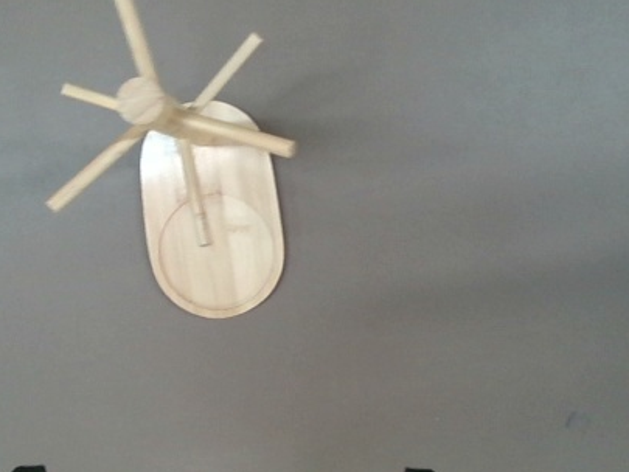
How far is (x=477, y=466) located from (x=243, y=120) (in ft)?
1.481

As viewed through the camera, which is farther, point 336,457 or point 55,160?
point 336,457

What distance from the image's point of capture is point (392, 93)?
0.617 meters

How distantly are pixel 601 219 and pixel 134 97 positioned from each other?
0.512 m

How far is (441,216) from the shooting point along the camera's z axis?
0.633 m

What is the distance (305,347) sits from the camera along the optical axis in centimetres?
63.6

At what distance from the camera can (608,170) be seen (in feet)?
2.105

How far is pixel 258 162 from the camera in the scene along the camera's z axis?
0.604m

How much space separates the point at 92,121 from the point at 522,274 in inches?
18.45

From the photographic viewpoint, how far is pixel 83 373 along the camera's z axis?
2.038ft

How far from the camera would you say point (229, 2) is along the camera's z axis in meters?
0.595

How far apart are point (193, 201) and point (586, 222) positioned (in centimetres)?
40.2

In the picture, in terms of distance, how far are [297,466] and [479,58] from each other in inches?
18.35

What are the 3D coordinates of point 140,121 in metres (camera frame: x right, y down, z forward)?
(-0.095, -0.062, 0.327)

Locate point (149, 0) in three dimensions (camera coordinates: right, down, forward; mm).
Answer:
(-161, -229, 589)

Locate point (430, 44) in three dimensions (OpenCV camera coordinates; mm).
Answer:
(113, -187, 615)

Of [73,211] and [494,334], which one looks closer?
[73,211]

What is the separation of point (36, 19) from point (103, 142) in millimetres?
133

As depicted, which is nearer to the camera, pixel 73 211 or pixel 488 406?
pixel 73 211

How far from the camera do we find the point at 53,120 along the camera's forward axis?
0.593 meters

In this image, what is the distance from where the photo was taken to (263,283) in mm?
616
